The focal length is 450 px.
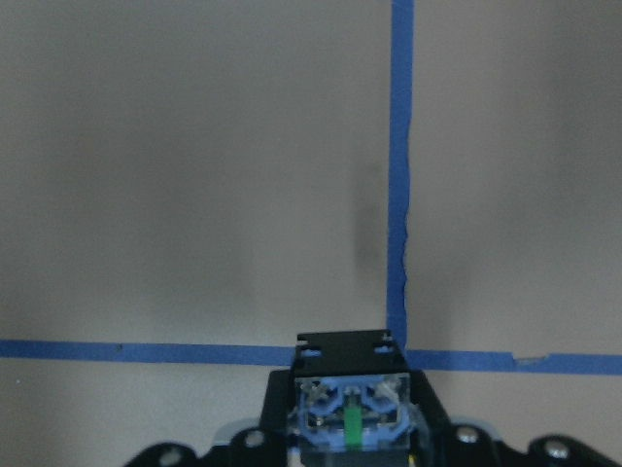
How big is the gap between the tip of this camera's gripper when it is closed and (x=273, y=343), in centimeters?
6.9

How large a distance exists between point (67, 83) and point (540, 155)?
0.23m

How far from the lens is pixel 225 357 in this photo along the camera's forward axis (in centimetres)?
22.5

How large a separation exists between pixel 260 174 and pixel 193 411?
0.407 feet

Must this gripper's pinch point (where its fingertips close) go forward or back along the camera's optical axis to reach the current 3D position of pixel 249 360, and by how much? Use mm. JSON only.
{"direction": "forward", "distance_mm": 63}

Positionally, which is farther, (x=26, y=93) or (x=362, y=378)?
(x=26, y=93)

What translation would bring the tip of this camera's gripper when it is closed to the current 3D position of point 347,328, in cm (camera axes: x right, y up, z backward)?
(0.5, 1.3, -5.7)

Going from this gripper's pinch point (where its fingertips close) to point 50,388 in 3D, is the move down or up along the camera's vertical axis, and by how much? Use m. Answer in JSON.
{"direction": "down", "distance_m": 0.023}

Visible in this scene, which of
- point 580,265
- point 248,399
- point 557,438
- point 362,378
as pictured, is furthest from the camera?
point 248,399

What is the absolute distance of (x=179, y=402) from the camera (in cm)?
22.9

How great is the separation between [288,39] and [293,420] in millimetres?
164

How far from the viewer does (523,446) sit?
0.21 meters

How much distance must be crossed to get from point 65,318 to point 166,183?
8.8 cm

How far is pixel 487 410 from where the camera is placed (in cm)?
21.5

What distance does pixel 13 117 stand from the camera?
0.22 m

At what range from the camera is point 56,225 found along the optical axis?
0.23 m

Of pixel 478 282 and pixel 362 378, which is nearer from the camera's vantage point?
pixel 362 378

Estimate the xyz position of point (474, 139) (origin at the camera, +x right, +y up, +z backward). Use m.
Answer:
(0.074, 0.043, -0.205)

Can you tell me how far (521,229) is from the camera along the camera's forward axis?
206mm

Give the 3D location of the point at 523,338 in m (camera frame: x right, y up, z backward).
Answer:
(0.099, -0.048, -0.210)

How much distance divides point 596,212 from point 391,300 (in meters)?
0.10

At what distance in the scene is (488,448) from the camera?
0.11 metres

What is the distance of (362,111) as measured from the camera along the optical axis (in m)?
0.21

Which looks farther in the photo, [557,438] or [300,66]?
[300,66]

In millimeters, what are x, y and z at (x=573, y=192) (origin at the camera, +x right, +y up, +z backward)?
(118, 19, -203)

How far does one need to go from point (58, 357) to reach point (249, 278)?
0.11 m

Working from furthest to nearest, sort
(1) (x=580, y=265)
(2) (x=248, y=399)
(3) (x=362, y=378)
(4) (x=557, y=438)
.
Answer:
1. (2) (x=248, y=399)
2. (1) (x=580, y=265)
3. (3) (x=362, y=378)
4. (4) (x=557, y=438)
